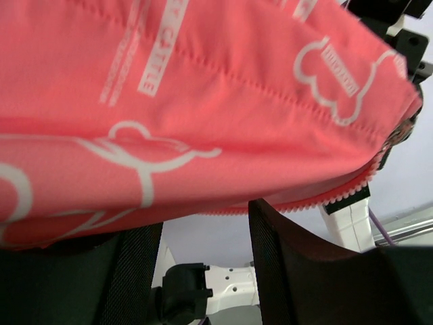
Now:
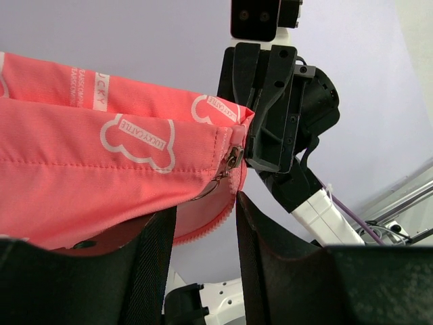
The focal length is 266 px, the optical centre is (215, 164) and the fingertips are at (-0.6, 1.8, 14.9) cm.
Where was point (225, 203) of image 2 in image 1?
[353, 177]
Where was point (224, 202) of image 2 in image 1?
[355, 175]
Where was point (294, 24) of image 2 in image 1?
[420, 14]
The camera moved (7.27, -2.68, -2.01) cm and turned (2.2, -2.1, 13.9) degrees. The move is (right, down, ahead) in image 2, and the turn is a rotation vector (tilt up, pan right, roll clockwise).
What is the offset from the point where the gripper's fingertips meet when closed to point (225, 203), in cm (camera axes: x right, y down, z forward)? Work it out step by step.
Same point in image 1: (353, 177)
Lens distortion: small
Corrected for the turn = (353, 177) rotated by (-2.2, 2.1, -13.9) degrees = (366, 152)
Parallax in x = 366 - 225 = 141 px
Pixels from centre = 366 - 215 = 151 px
Depth = (focal length × move right - pixels from centre × move ahead) / parallax = (266 × 7.27 - 151 × (-2.01)) / 141 = (1933.82 - (-303.51)) / 141 = 2237.33 / 141 = 15.9 cm
Right of the camera = (x - centre x) × depth / focal length = (225 - 215) × 15.9 / 266 = 0.6 cm
Down from the camera = (y - centre y) × depth / focal length = (203 - 164) × 15.9 / 266 = 2.3 cm
Offset = (right, down, depth) - fingertips = (0.6, 2.3, 15.9) - (-0.6, 1.8, 14.9) = (1.2, 0.5, 1.0) cm
Between the fingers? maybe
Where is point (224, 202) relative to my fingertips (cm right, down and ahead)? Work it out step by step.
Same point in image 1: (355, 175)
Lens distortion: small
Corrected for the turn = (355, 175) rotated by (-2.2, 2.1, -13.9) degrees = (367, 150)
Parallax in x = 367 - 224 = 143 px
Pixels from centre = 367 - 215 = 152 px
Depth = (focal length × move right - pixels from centre × move ahead) / parallax = (266 × 7.27 - 152 × (-2.01)) / 143 = (1933.82 - (-305.52)) / 143 = 2239.34 / 143 = 15.7 cm
Right of the camera = (x - centre x) × depth / focal length = (224 - 215) × 15.7 / 266 = 0.5 cm
Down from the camera = (y - centre y) × depth / focal length = (202 - 164) × 15.7 / 266 = 2.2 cm
Offset = (right, down, depth) - fingertips = (0.5, 2.2, 15.7) - (-0.6, 1.8, 14.9) = (1.1, 0.4, 0.8) cm
Between the fingers? yes
